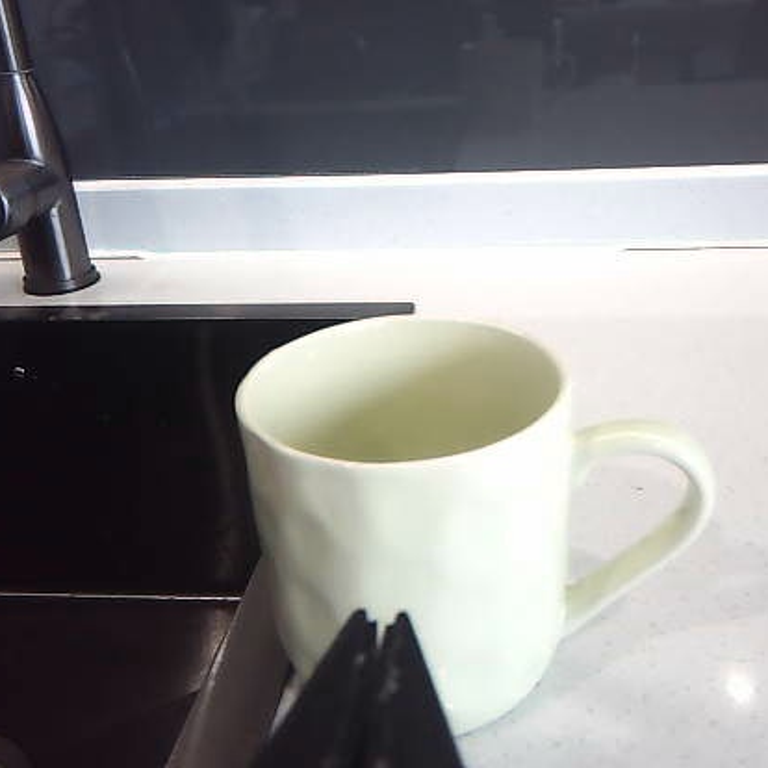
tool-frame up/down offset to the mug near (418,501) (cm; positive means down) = 5
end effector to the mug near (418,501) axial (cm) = 8
